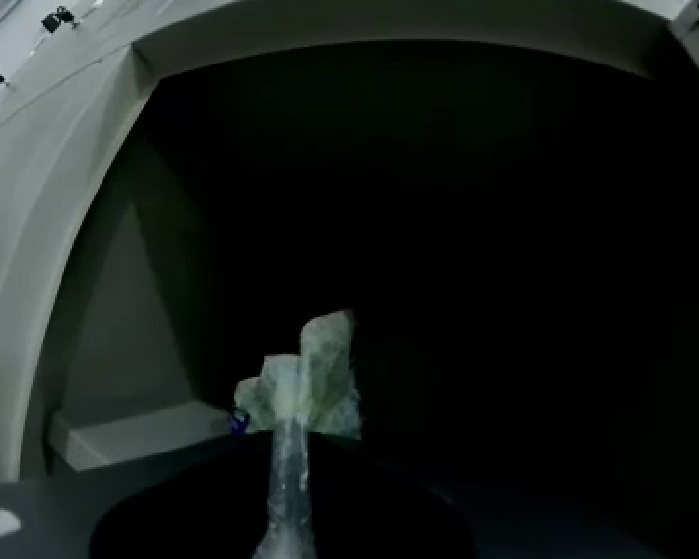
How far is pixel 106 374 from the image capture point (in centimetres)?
13.4

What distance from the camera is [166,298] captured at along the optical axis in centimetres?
18.1

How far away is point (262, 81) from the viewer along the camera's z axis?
0.131 metres

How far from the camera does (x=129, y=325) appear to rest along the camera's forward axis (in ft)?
0.494

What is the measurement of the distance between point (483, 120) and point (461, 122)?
0.011 metres

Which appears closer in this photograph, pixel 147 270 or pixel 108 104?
pixel 108 104

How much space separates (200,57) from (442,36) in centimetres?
11.3

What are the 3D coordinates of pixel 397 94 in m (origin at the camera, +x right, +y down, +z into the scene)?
(0.025, -0.087, 0.130)

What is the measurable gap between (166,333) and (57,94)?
0.190 metres

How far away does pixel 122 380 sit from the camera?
148 mm

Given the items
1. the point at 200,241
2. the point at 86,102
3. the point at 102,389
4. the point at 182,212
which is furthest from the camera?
the point at 200,241

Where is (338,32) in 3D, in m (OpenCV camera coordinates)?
(-0.001, -0.102, 0.103)

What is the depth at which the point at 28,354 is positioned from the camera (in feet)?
0.272

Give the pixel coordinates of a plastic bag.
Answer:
(301, 380)

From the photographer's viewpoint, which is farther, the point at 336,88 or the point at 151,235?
the point at 151,235

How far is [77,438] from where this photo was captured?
0.099 metres

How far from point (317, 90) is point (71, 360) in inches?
7.52

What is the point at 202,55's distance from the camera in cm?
11.6
